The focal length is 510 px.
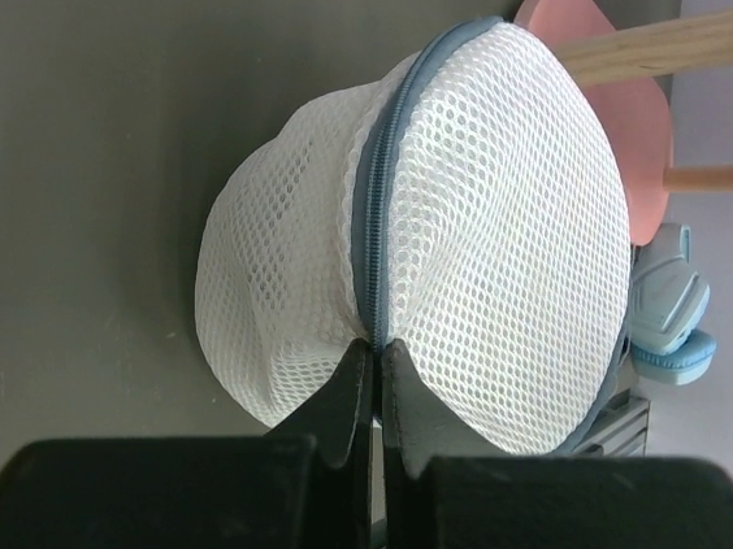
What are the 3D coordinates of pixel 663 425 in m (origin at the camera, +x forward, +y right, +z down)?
(0.762, 0.458, 0.232)

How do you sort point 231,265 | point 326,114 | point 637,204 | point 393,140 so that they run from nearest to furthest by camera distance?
1. point 393,140
2. point 326,114
3. point 231,265
4. point 637,204

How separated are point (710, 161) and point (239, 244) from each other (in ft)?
2.466

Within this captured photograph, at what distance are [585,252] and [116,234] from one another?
0.189m

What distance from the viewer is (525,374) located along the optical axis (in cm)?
18.7

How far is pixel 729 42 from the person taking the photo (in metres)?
0.272

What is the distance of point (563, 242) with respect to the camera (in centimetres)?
19.9

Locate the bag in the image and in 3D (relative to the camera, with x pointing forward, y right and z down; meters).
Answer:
[472, 221], at (0.161, 0.034, -0.017)

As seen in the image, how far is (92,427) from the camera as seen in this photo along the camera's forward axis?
0.658 feet

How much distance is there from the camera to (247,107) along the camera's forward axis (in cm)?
23.5

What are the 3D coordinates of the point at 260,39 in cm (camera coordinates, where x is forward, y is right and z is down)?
(23.6, -4.9, -10.8)

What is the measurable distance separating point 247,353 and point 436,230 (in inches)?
3.56

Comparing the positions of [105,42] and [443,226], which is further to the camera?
[105,42]

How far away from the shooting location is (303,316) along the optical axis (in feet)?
0.513

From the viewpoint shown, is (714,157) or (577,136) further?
(714,157)

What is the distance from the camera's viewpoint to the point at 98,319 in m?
0.199

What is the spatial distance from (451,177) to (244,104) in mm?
126

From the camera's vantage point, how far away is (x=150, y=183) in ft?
0.682
